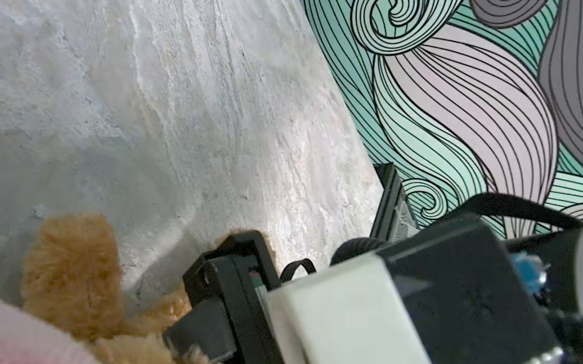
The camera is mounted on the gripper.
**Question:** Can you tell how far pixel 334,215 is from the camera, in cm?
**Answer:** 51.9 cm

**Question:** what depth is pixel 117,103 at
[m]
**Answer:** 0.275 m

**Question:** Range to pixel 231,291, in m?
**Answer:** 0.135 m

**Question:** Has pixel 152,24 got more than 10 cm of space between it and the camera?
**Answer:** Yes

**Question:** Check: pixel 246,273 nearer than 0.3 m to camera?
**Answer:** Yes

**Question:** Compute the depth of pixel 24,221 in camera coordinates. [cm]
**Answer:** 20.2 cm

